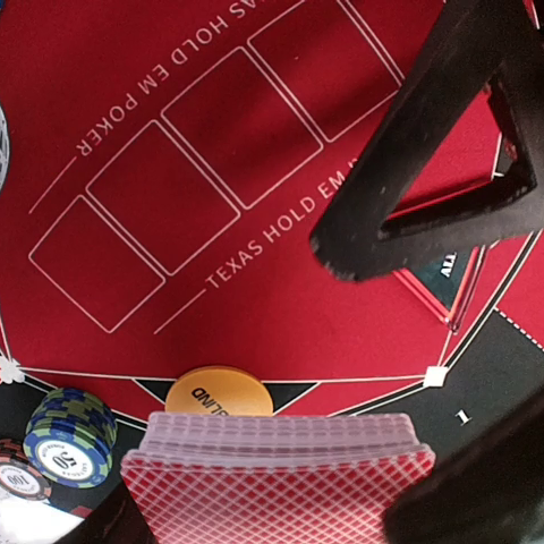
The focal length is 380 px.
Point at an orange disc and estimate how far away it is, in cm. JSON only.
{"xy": [212, 390], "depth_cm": 15.8}
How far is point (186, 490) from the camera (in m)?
0.07
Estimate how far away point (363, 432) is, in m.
0.08
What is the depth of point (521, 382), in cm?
19.2
